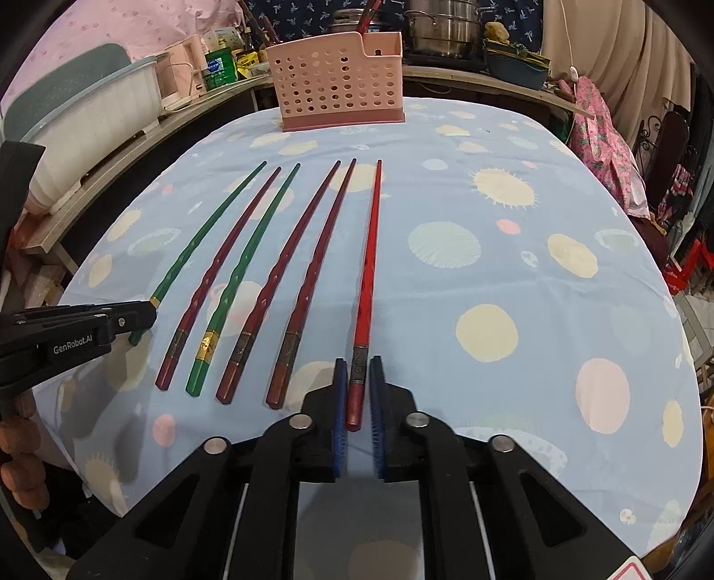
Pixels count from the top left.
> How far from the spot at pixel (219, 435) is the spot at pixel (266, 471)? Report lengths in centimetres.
8.3 cm
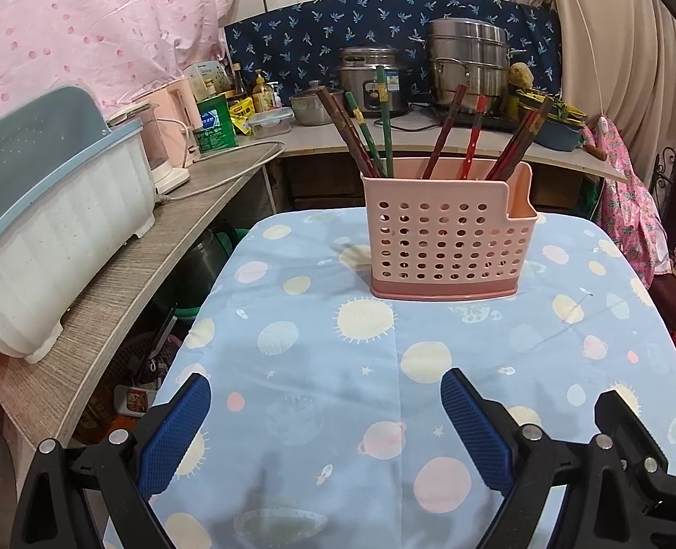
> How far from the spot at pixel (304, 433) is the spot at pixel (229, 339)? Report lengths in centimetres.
14.4 cm
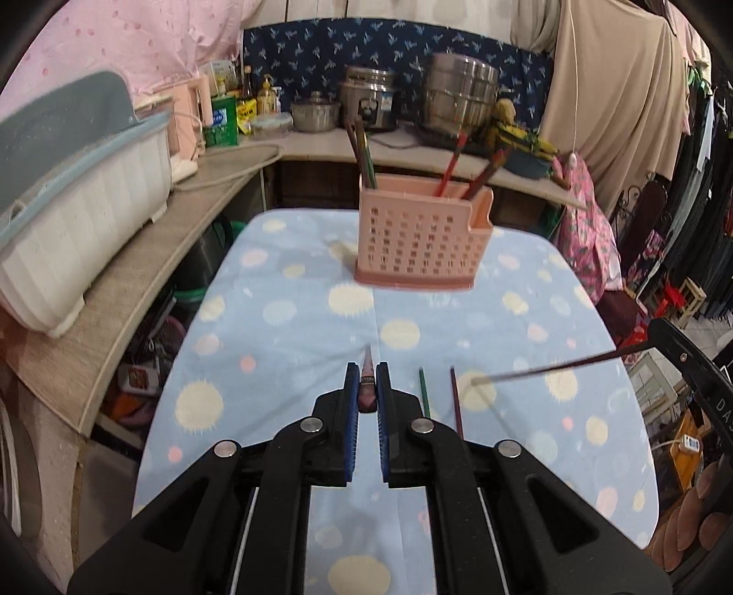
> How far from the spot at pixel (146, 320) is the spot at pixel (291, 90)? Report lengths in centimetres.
117.6 cm
